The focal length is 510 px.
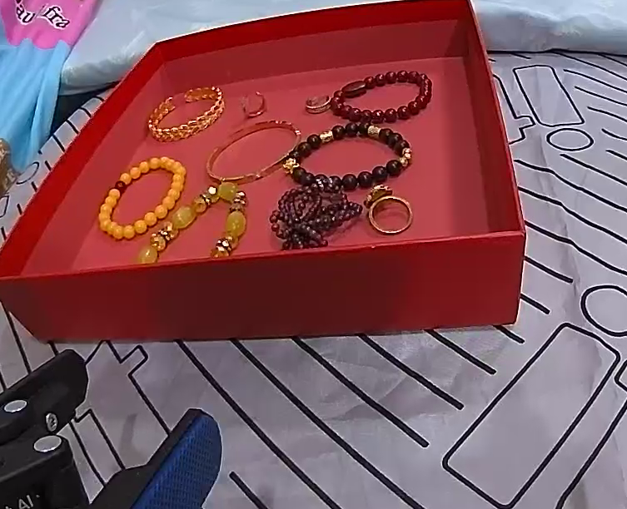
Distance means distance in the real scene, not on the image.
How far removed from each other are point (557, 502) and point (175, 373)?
159 mm

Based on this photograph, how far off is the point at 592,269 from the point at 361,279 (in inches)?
4.02

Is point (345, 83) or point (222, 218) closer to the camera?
point (222, 218)

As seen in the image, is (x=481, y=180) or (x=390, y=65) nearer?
(x=481, y=180)

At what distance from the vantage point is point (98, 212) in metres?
0.31

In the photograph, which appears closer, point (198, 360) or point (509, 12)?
point (198, 360)

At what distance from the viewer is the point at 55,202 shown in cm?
26.9

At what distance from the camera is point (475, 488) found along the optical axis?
0.15 metres

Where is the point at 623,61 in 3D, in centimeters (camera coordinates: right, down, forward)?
(21.4, -14.4, 30.2)

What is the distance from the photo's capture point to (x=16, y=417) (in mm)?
110

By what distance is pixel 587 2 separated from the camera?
31.1cm

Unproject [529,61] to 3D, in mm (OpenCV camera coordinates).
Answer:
(145, -138, 321)

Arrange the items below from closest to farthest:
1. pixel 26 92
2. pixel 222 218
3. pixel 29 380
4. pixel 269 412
pixel 29 380, pixel 269 412, pixel 222 218, pixel 26 92

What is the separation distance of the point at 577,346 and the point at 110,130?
0.30m

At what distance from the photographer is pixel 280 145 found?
1.015ft

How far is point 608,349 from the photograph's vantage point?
16.8 cm

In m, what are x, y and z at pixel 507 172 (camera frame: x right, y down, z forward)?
(0.070, -0.031, 0.179)

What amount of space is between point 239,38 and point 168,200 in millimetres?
147

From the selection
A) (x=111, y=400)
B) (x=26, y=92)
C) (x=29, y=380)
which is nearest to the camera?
(x=29, y=380)

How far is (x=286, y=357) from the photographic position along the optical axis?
20.4 cm

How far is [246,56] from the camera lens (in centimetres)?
36.7

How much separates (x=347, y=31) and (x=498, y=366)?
263mm

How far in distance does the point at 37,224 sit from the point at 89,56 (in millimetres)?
257
